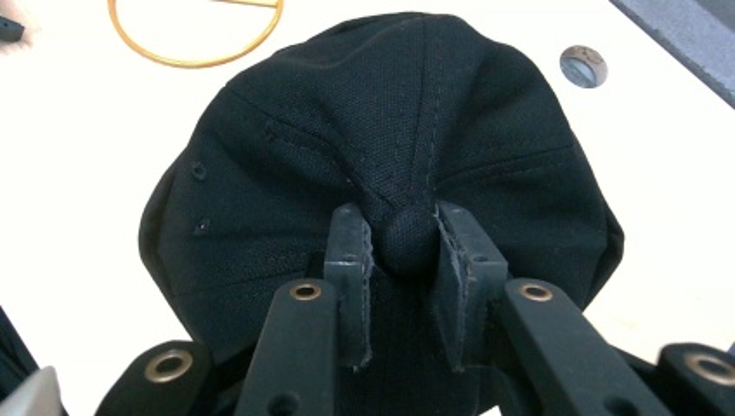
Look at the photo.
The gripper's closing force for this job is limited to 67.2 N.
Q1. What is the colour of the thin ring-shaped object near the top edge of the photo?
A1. Golden yellow

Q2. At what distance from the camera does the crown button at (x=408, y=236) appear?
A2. 0.094 meters.

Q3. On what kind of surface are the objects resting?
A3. A white, flat surface

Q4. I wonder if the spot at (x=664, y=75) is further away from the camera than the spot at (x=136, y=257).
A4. Yes.

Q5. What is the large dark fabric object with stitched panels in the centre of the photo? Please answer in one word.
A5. Cap

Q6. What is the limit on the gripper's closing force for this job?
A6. The gripper's closing force is limited to 67.2 N.

